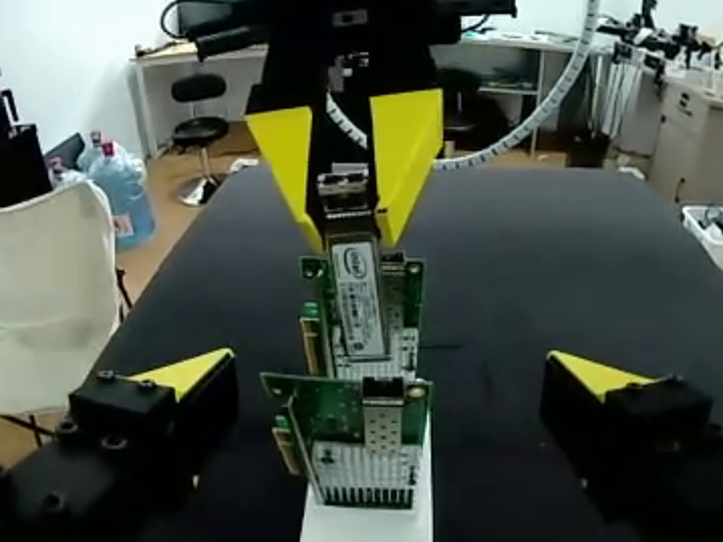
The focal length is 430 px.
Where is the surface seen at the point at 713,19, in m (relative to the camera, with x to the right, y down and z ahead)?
(2.483, -1.648, 1.785)

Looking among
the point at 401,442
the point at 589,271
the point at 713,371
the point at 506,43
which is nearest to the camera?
the point at 401,442

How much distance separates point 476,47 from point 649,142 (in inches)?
49.15

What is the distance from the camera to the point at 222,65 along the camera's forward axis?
2781 mm

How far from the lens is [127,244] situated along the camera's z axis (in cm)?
180.5

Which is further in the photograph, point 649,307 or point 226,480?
point 649,307

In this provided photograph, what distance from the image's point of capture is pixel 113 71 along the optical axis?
2.104 metres

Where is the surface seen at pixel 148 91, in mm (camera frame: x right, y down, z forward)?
(-1489, -1159, 2447)

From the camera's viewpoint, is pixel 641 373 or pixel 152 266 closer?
pixel 641 373

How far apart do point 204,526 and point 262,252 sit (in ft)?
1.030

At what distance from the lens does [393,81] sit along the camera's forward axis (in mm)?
145

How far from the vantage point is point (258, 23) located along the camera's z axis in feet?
0.516

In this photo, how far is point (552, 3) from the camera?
2.228 metres

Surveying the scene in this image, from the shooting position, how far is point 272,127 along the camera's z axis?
5.85 inches

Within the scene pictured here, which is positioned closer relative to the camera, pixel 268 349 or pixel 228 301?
pixel 268 349

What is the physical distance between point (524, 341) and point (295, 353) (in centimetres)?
20.1

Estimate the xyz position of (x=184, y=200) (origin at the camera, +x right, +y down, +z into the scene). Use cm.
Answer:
(-98.0, -35.9, 217.0)

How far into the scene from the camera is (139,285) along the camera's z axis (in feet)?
5.331

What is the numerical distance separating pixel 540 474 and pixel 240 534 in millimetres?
204

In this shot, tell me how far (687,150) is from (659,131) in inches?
9.65

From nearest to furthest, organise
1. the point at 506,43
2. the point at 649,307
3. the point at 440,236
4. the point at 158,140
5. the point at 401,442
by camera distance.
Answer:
the point at 401,442 → the point at 649,307 → the point at 440,236 → the point at 506,43 → the point at 158,140

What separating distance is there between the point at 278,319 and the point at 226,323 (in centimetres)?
5.1

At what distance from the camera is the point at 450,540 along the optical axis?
226 millimetres
